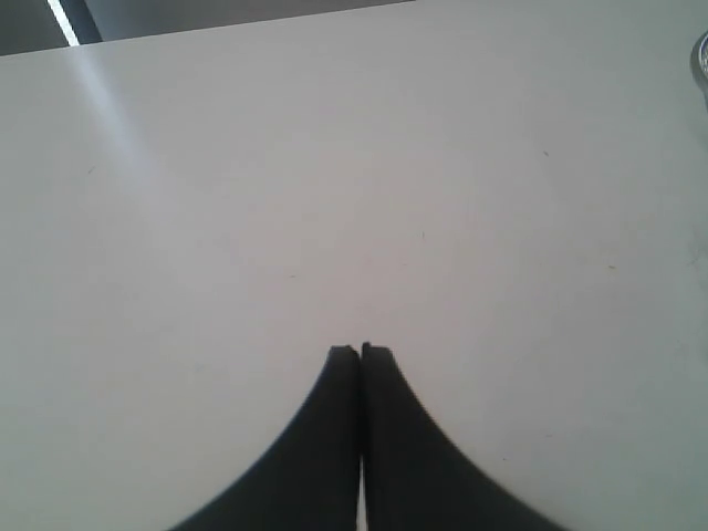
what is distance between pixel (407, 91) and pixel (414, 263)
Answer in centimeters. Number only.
22.8
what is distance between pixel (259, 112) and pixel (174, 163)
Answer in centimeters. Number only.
9.7
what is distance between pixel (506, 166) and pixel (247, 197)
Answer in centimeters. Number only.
18.5
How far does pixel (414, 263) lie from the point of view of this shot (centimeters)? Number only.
31.9
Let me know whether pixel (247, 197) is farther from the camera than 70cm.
no
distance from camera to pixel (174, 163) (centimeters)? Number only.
44.2
